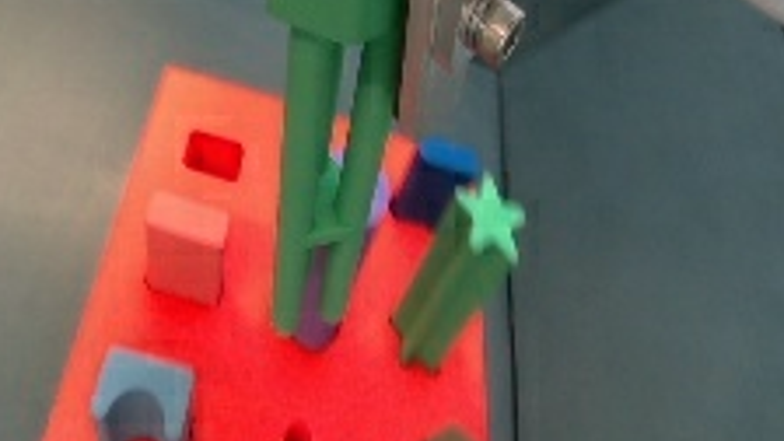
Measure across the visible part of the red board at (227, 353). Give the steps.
Actual size ≈ 22.7 cm
Edge pixels: (88, 309), (485, 436)
Size in the image = √((485 − 88)² + (436 − 309)²) = 417 px
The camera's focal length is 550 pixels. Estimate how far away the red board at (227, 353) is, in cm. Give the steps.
Depth = focal length × actual size ÷ size in the image = 550 × 22.7 ÷ 417 = 29.9 cm
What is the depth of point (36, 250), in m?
0.353
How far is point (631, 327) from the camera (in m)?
0.348
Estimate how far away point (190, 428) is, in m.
0.269
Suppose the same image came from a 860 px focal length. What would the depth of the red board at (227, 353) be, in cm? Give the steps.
Depth = focal length × actual size ÷ size in the image = 860 × 22.7 ÷ 417 = 46.8 cm
